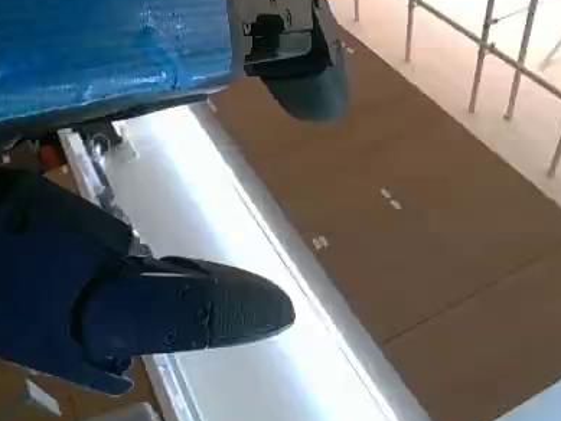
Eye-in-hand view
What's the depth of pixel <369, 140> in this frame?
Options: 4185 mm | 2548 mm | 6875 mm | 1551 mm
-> 2548 mm
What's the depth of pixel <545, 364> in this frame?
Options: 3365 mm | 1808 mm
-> 1808 mm
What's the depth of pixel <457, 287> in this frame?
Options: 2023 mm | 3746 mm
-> 2023 mm
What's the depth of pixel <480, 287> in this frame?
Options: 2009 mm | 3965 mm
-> 2009 mm
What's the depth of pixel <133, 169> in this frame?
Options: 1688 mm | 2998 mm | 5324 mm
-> 2998 mm
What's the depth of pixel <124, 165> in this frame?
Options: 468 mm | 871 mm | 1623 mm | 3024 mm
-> 3024 mm
